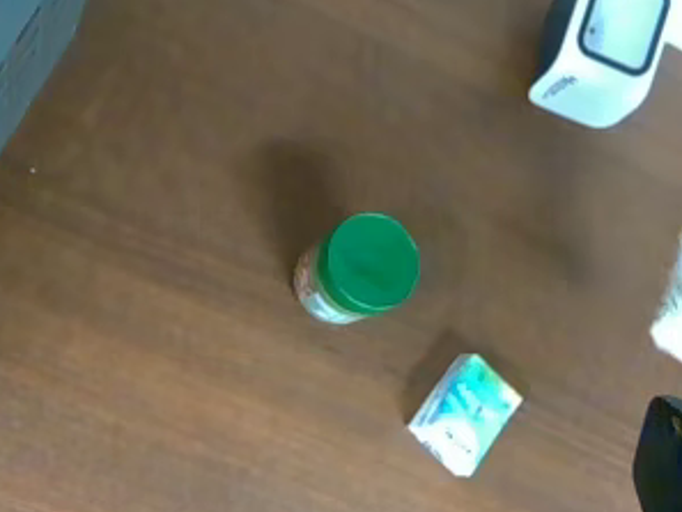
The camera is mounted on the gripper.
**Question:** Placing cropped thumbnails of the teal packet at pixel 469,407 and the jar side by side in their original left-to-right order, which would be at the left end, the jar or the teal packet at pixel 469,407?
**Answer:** The jar

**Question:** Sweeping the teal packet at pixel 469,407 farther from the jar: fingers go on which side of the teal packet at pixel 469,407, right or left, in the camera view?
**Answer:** Left

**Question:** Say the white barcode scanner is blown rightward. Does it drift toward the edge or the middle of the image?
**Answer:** The edge

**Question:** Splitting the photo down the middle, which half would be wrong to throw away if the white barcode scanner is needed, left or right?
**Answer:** Right

